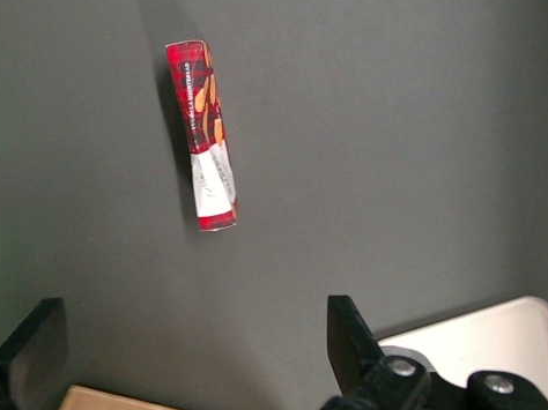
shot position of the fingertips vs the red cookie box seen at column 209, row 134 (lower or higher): lower
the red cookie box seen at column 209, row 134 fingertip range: 385 mm
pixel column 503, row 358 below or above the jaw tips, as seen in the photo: below
